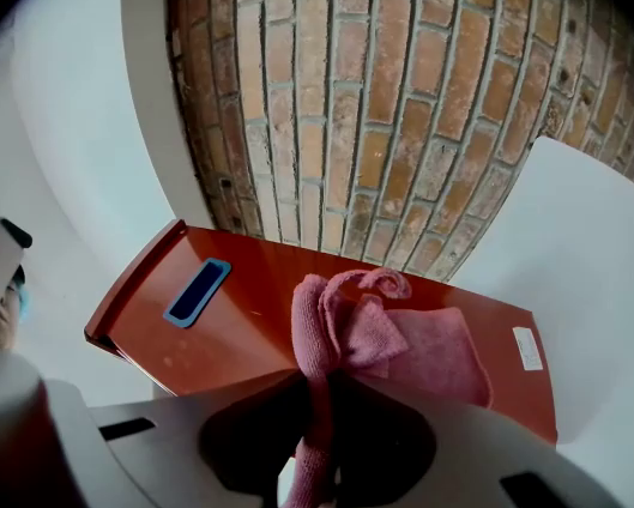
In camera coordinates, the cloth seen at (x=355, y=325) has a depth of 10 cm.
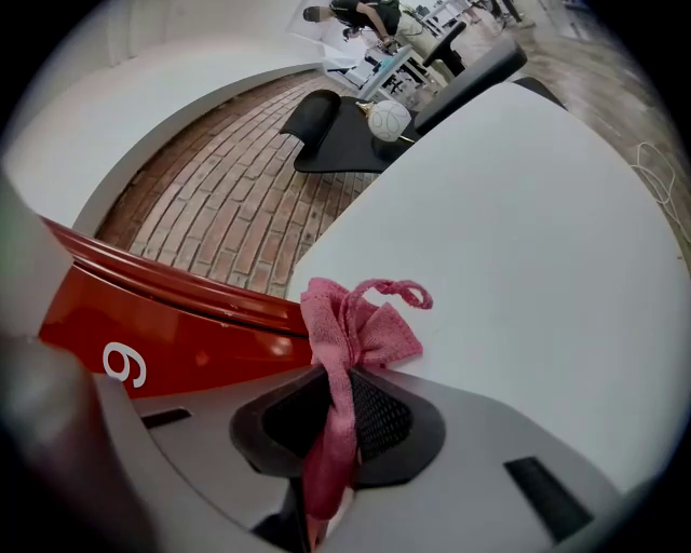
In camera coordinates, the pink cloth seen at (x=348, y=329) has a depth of 10 cm.
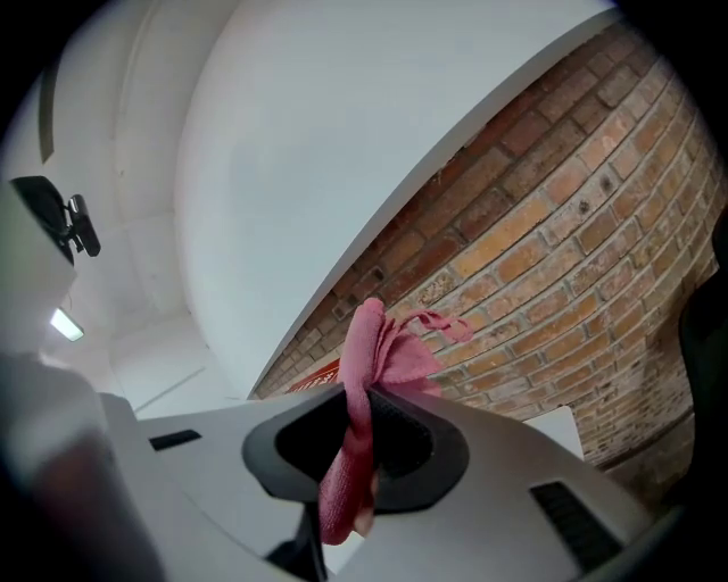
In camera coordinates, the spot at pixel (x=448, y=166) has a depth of 26 cm.
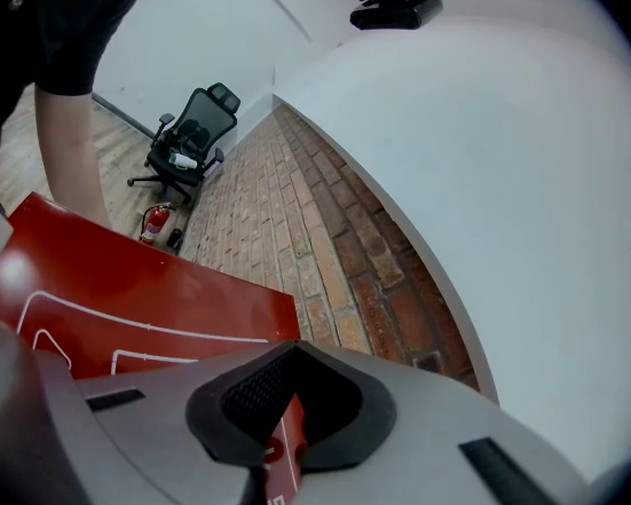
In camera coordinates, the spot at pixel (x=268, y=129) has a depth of 127 cm.
